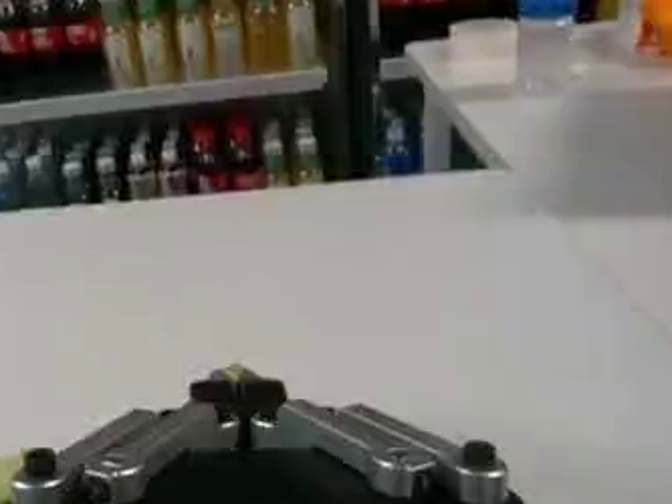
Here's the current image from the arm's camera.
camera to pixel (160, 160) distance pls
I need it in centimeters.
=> Somewhere near 134.1 cm.
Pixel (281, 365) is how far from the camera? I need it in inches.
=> Roughly 16.1 in from the viewpoint.
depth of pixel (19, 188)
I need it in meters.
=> Depth: 1.296 m.
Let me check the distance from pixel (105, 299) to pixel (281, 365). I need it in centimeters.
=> My estimate is 16.0 cm.
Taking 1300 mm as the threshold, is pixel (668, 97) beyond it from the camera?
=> no
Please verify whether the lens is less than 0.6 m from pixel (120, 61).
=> no
